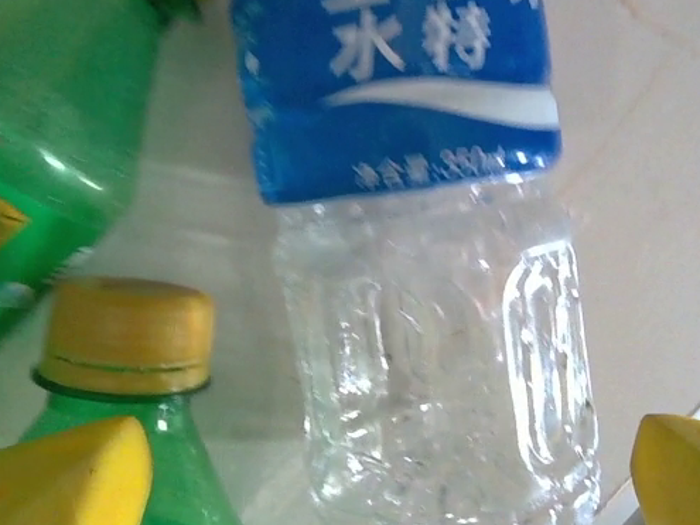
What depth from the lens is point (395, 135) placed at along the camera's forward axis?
91 mm

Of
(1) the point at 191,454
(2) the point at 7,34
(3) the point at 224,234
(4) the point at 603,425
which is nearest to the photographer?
(2) the point at 7,34

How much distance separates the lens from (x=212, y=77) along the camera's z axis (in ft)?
0.459

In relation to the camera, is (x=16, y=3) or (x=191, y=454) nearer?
(x=16, y=3)

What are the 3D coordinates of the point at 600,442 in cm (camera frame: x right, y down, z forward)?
(7.7, 5.5, 16.8)

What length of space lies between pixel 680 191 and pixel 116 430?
0.544 ft

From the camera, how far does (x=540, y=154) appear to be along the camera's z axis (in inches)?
3.77

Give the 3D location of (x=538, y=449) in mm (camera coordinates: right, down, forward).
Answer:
(36, 36, 106)

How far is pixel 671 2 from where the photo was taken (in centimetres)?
16.0

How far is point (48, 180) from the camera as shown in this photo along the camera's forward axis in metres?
0.092

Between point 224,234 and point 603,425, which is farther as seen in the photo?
point 603,425

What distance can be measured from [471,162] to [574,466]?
64mm

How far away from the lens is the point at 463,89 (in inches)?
3.52

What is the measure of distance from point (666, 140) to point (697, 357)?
0.228 feet

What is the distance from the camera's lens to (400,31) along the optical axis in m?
0.088

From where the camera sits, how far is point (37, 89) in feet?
0.294

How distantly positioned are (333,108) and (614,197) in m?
0.108

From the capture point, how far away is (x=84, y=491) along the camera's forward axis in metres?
0.080

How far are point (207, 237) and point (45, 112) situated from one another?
0.057 metres

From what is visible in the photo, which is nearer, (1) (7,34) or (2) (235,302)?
(1) (7,34)

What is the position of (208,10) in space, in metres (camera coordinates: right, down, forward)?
(-0.035, -0.063, 0.138)

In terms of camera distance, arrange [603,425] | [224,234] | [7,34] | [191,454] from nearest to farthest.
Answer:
1. [7,34]
2. [191,454]
3. [224,234]
4. [603,425]
